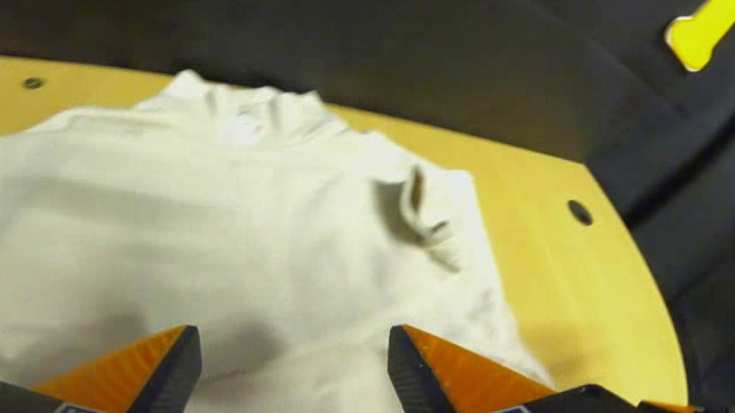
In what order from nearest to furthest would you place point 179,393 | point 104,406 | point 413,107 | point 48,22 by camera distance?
point 104,406 → point 179,393 → point 48,22 → point 413,107

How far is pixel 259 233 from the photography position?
263 mm

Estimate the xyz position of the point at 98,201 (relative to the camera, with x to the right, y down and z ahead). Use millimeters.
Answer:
(-182, 1, 209)

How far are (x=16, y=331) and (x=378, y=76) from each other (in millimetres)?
399

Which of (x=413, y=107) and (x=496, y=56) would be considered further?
(x=413, y=107)

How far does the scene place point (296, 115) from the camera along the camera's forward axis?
365mm

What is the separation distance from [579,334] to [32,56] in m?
0.681

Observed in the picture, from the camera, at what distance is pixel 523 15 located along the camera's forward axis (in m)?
0.288

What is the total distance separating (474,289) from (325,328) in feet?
0.424

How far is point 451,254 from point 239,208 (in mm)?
176

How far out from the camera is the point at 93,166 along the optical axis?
0.722 ft

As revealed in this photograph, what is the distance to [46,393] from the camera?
0.063m

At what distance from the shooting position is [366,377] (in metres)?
0.222

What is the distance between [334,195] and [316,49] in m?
0.160

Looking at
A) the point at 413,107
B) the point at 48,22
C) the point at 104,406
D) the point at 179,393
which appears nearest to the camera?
the point at 104,406

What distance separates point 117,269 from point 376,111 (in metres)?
0.339

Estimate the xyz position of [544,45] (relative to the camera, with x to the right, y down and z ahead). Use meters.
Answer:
(0.194, -0.181, 0.328)

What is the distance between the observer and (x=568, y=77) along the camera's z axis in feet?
1.244

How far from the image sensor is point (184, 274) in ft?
0.713

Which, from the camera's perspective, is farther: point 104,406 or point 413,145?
point 413,145

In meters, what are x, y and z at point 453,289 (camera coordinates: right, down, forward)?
(0.070, 0.075, 0.289)

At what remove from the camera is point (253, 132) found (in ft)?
1.080
